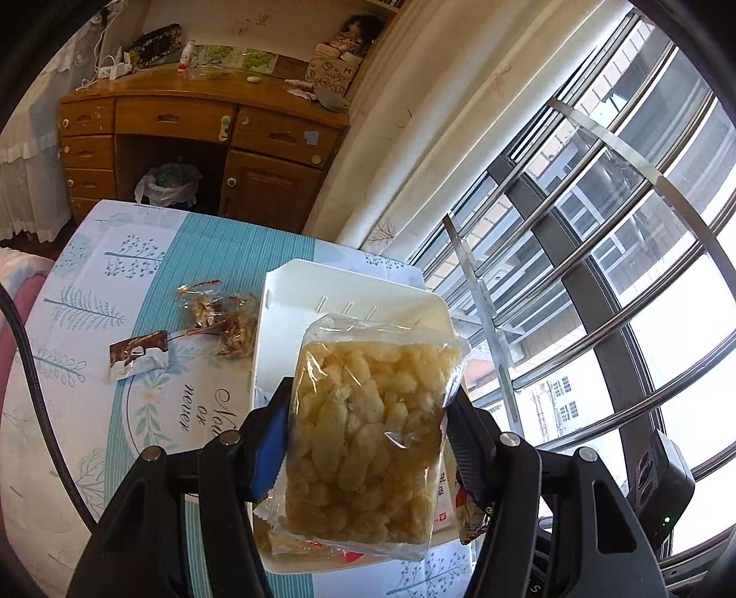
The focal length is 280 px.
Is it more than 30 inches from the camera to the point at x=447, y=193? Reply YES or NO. NO
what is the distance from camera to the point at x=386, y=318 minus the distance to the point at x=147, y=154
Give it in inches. -15.6
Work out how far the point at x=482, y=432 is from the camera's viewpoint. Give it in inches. 3.0
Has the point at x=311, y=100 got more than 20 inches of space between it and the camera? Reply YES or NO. YES
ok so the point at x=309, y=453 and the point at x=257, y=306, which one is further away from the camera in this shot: point at x=257, y=306
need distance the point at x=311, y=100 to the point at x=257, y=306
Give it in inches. 32.8
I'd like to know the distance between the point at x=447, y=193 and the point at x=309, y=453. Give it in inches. 16.0
